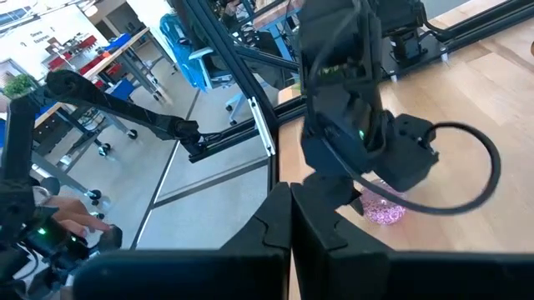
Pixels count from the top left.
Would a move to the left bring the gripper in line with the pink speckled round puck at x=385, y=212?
no
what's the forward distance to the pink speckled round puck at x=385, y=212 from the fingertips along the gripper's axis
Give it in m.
0.221 m
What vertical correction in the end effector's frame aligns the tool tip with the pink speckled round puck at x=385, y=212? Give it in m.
down by 0.159 m
